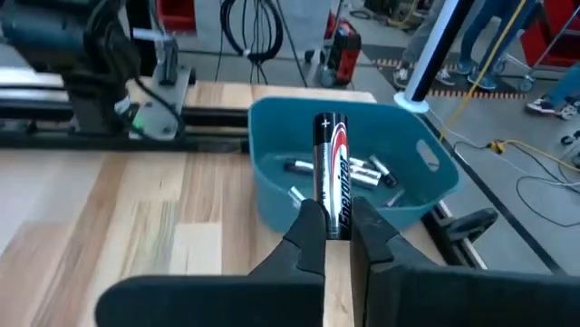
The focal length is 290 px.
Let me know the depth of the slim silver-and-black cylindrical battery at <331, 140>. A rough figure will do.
approx. 11 centimeters
